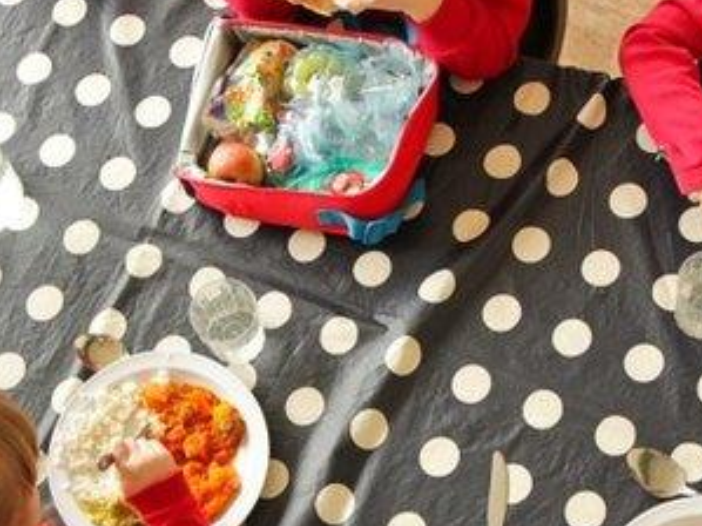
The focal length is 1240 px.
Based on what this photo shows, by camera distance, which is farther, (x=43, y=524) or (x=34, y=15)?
(x=34, y=15)

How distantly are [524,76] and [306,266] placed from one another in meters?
0.41

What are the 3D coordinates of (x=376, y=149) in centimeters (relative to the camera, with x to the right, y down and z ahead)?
(3, -15, 165)

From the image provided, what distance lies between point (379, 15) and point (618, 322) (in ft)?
1.90

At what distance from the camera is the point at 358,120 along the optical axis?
1.66m

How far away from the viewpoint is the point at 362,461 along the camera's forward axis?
1.54m

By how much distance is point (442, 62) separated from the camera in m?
1.69

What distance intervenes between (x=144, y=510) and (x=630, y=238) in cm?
70

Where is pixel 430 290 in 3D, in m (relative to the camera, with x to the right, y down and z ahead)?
(0.10, 0.04, 1.62)

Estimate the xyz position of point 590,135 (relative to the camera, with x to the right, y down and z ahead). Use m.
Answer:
(0.32, -0.17, 1.67)

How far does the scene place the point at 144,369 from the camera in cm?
163

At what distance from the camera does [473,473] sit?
151 centimetres

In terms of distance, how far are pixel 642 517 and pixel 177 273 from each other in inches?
27.4

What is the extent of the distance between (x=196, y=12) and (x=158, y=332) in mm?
494

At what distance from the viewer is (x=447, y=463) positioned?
59.9 inches

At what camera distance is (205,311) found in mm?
1642

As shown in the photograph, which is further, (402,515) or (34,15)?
(34,15)

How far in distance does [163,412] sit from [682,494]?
0.65m

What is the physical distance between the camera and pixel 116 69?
1.83 m

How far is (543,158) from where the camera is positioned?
1669 millimetres

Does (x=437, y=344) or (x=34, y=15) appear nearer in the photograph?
(x=437, y=344)
